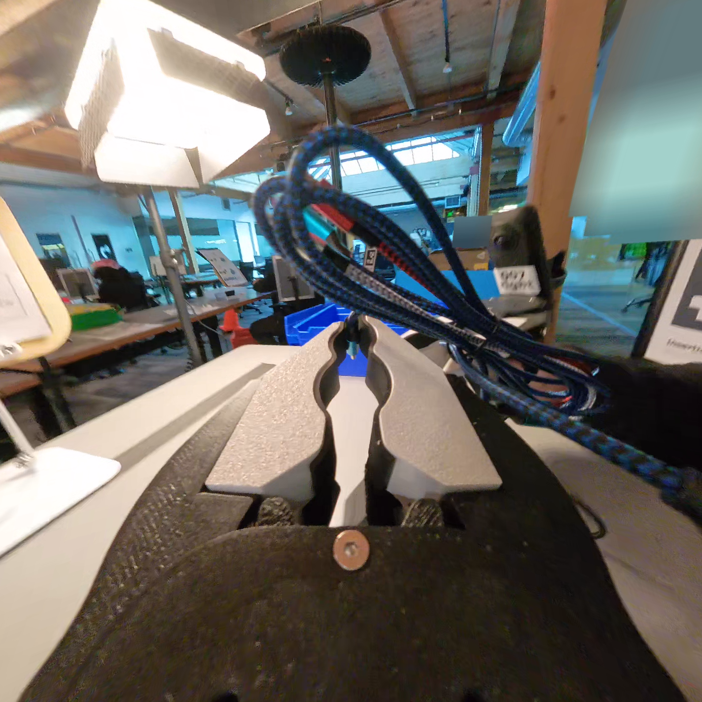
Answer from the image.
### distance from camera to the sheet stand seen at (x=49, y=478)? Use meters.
Depth: 0.357 meters.

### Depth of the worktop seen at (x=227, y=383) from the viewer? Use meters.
The camera is 0.589 meters from the worktop seen at (x=227, y=383).

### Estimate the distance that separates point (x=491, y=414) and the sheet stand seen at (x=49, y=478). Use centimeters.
I get 50.9 centimeters.

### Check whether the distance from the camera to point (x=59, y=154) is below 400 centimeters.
no

